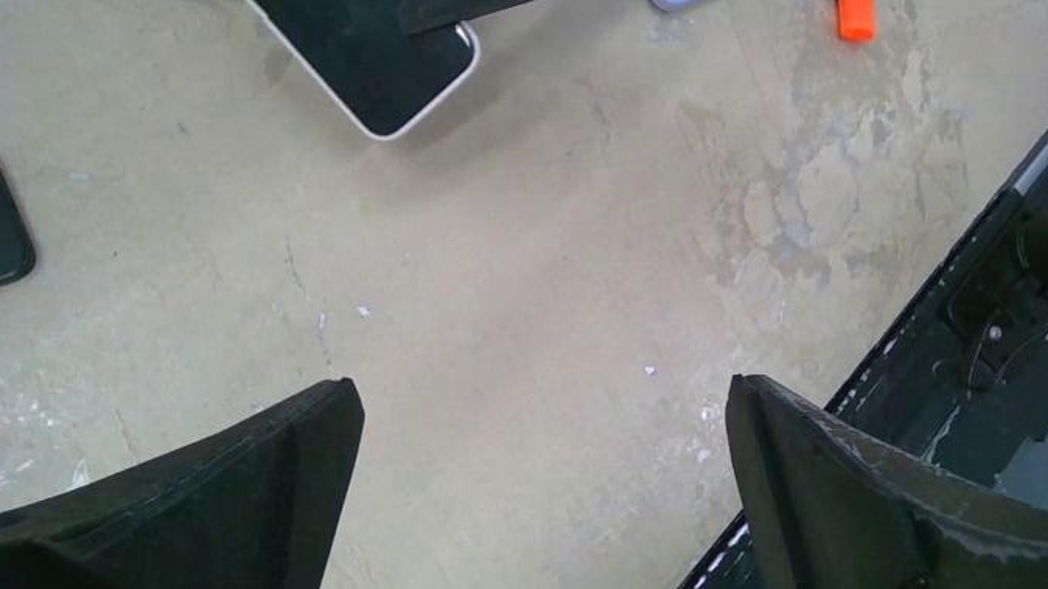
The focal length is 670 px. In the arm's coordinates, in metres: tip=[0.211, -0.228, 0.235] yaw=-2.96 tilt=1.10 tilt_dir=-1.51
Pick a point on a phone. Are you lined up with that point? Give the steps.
Phone: at (324, 0)
Spot straight below the gripper: (464, 426)
Error right in the picture ≈ -0.081 m
Error up in the picture ≈ 0.195 m
Picture right, in the arm's axes = (cos(yaw), sin(yaw)) = (cos(-2.96), sin(-2.96)) = (-0.984, -0.181)
Picture up, in the arm's axes = (-sin(yaw), cos(yaw)) = (0.181, -0.984)
Move = error right · picture right + error up · picture up = -0.081 · (-0.984, -0.181) + 0.195 · (0.181, -0.984) = (0.115, -0.177) m
Goal = tip + move = (0.211, -0.228) + (0.115, -0.177) = (0.326, -0.405) m
Length of the move = √(0.115² + (-0.177)²) = 0.211 m
Lined up (within 0.02 m)? 0.211 ≥ 0.02, so no
